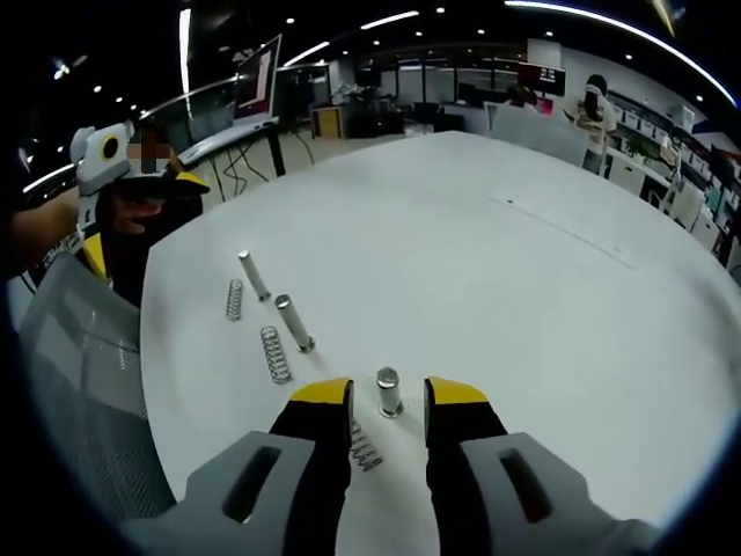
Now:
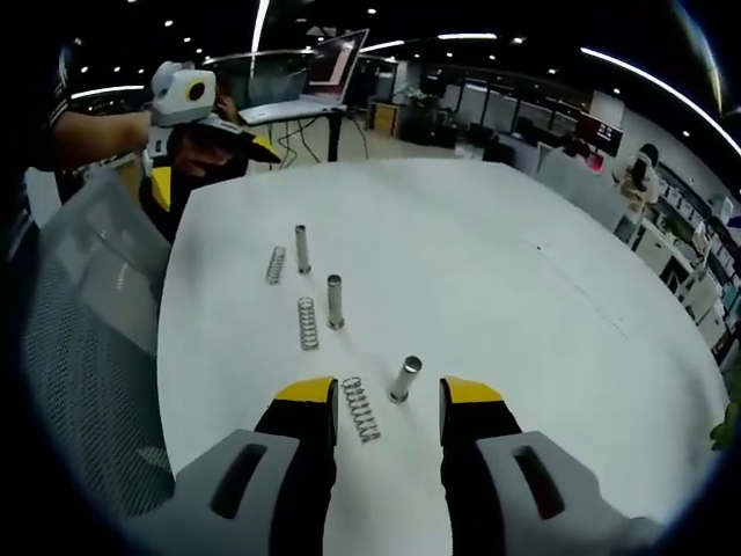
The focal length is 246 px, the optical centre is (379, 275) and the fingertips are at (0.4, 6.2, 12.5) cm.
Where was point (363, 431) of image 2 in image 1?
[361, 460]
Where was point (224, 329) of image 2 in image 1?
[198, 381]
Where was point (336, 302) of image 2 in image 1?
[295, 324]
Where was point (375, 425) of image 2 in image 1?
[373, 451]
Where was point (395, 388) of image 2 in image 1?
[384, 403]
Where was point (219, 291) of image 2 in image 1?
[187, 343]
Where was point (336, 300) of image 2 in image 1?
[294, 321]
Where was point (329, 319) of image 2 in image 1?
[297, 343]
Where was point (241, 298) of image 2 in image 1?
[208, 344]
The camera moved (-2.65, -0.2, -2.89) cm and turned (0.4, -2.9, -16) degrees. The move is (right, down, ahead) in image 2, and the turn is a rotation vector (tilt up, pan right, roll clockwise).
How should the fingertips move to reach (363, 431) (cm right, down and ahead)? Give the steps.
Same point in image 1: (361, 460)
Lens distortion: too large to triangulate
Depth ≈ 15.6 cm
Right of the camera ≈ -1.2 cm
Down from the camera ≈ 11.6 cm
From the fingertips = (right, down, depth) − fingertips = (-1.2, 11.6, 15.6) − (0.4, 6.2, 12.5) = (-1.6, 5.4, 3.1) cm
Would closing now pinch that exact spot? no
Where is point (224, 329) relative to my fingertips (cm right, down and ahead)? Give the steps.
Same point in image 1: (198, 381)
Lens distortion: too large to triangulate
Depth ≈ 20.2 cm
Right of the camera ≈ -15.2 cm
Down from the camera ≈ 5.3 cm
From the fingertips = (right, down, depth) − fingertips = (-15.2, 5.3, 20.2) − (0.4, 6.2, 12.5) = (-15.6, -0.9, 7.7) cm
Would closing now pinch that exact spot? no
